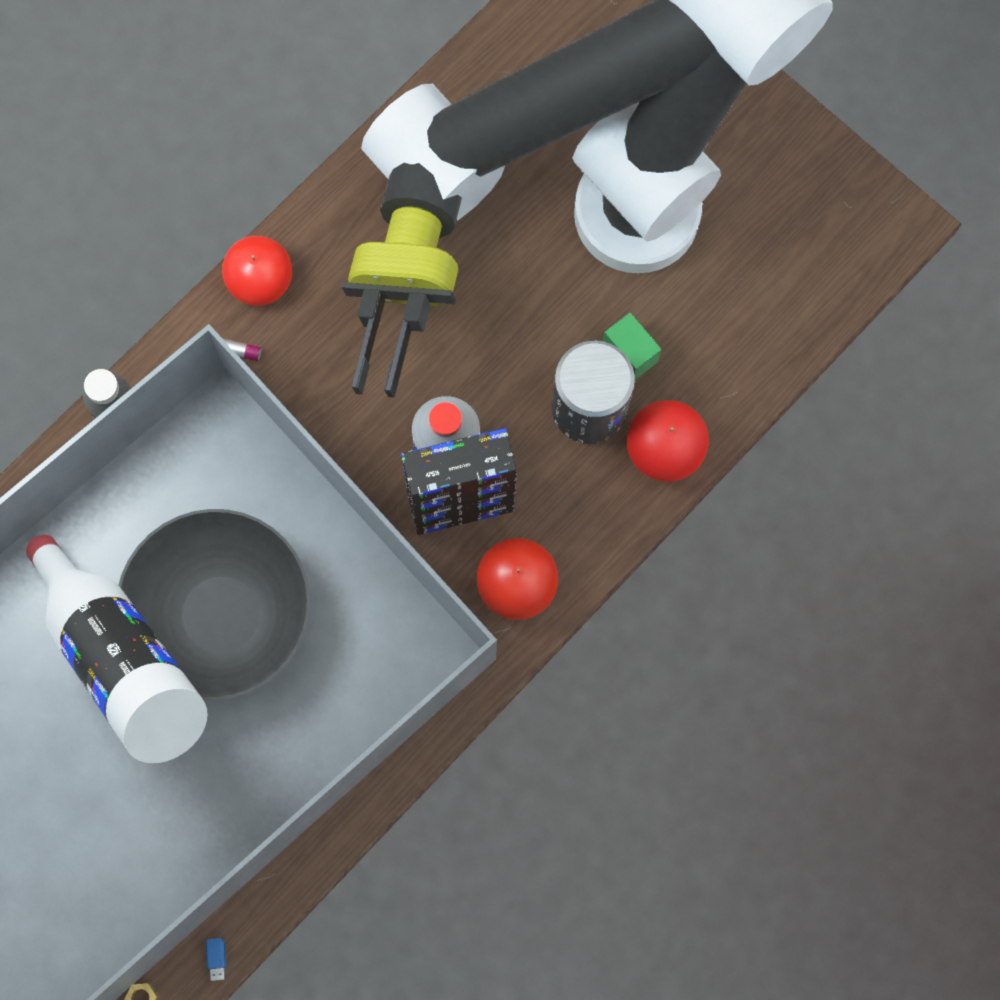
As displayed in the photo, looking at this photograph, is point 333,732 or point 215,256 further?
point 215,256

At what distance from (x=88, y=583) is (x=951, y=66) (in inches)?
64.99

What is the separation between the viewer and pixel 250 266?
6.519ft

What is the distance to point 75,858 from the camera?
191.8 cm

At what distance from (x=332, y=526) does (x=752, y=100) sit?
0.613m

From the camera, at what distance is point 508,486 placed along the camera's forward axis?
1.887 meters

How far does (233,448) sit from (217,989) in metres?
0.514

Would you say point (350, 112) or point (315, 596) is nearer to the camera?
point (315, 596)

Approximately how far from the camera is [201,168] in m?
2.901

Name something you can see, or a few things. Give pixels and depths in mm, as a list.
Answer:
- bowl (220, 598): 1970 mm
- can (592, 392): 1913 mm

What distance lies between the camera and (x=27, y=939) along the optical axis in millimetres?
1901

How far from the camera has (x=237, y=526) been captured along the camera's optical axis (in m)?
1.946

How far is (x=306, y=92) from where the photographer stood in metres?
2.928

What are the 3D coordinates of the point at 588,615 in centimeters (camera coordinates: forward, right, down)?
(197.8, 8.5, 11.1)

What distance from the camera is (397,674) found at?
6.429ft

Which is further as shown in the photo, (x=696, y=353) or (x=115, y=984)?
(x=696, y=353)

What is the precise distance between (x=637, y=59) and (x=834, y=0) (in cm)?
128.3

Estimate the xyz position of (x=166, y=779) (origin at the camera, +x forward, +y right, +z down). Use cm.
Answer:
(193.5, -31.4, 26.3)
